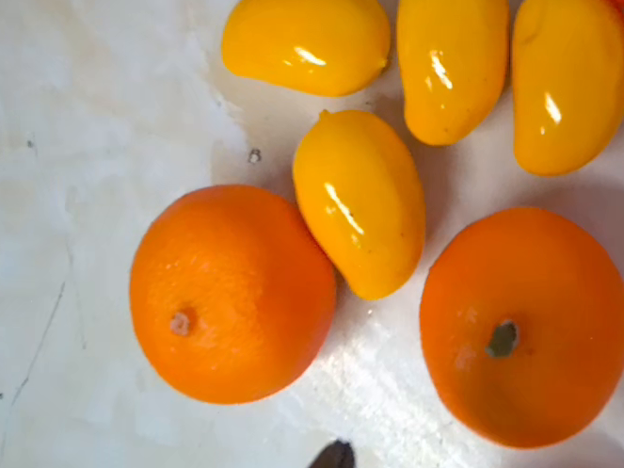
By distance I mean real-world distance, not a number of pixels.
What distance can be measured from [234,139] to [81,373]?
7.0 centimetres

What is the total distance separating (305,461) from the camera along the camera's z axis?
171 millimetres

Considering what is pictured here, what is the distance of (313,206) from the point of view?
5.58 inches

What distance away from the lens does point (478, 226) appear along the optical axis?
12.7 centimetres

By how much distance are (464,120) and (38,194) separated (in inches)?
4.84

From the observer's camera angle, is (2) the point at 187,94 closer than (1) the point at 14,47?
Yes

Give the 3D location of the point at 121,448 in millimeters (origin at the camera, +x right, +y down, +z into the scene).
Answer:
(-43, 48, 195)

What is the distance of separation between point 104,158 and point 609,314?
0.446 feet

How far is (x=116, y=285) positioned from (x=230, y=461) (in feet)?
0.17

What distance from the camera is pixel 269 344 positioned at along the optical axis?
0.467ft

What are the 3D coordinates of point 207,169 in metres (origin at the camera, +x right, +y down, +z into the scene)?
(-0.024, -0.016, 0.178)

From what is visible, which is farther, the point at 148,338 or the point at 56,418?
the point at 56,418

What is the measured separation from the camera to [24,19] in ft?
0.66

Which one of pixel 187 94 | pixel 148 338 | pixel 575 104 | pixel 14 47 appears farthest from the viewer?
pixel 14 47

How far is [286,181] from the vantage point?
0.17 metres

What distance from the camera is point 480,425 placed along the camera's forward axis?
0.404 feet

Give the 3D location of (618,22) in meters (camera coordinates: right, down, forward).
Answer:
(0.059, -0.039, 0.111)

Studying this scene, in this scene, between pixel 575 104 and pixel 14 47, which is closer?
pixel 575 104

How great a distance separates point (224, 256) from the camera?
0.14 meters

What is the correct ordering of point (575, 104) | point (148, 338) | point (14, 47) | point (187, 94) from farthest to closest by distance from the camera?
1. point (14, 47)
2. point (187, 94)
3. point (148, 338)
4. point (575, 104)

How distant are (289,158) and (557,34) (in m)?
0.07

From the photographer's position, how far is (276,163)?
16.8 centimetres

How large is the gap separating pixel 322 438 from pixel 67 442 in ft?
0.23
